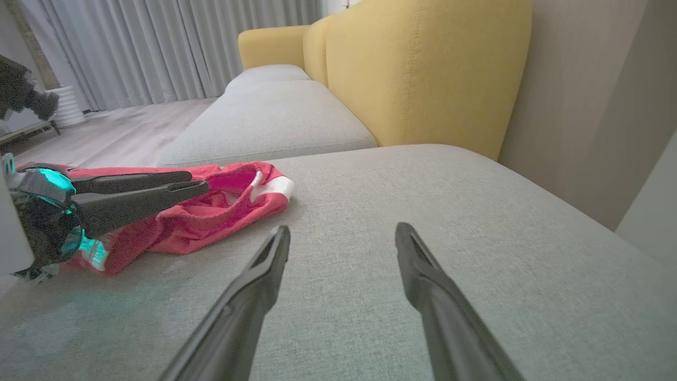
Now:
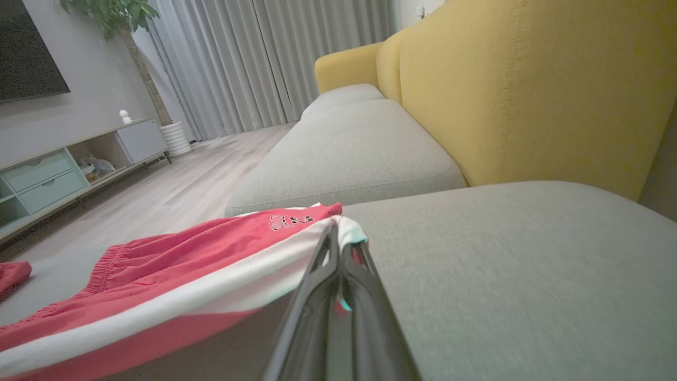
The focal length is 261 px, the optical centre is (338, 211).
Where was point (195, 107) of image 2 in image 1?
[89, 70]
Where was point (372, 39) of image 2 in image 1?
[298, 20]
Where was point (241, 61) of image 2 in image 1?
[151, 22]
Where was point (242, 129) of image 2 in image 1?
[151, 100]
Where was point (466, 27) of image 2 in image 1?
[381, 21]
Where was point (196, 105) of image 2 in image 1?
[91, 67]
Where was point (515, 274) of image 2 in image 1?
[404, 185]
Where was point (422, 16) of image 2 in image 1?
[347, 6]
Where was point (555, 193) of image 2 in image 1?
[435, 148]
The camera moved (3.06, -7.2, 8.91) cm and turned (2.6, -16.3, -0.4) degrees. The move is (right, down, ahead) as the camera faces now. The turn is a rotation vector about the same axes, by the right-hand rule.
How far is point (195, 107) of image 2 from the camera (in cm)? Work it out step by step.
In image 1: (89, 70)
Lens distortion: too large to triangulate
Depth ≈ 353.4 cm
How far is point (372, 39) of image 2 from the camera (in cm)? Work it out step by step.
In image 1: (298, 20)
Lens distortion: small
With the camera's turn undone = (298, 20) rotated by (-2.6, 16.3, 0.4) degrees = (374, 38)
Parallax in x = 374 - 372 = 2 px, too small to triangulate
Depth ≈ 308.9 cm
